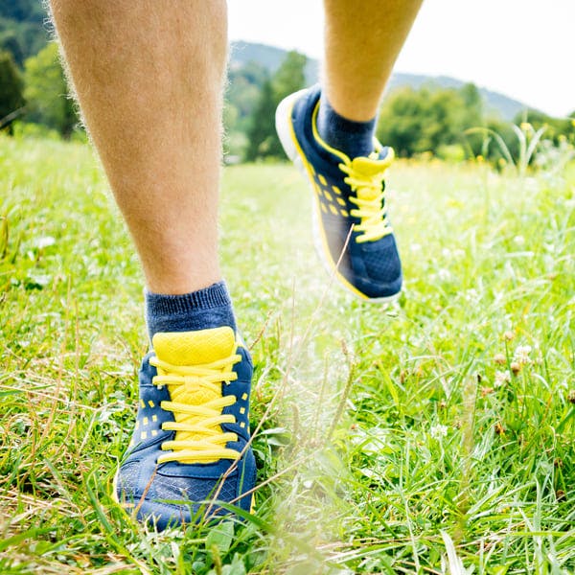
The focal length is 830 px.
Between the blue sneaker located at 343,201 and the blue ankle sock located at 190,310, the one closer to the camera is the blue ankle sock.
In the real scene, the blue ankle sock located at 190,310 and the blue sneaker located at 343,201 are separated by 304 mm, point to point.
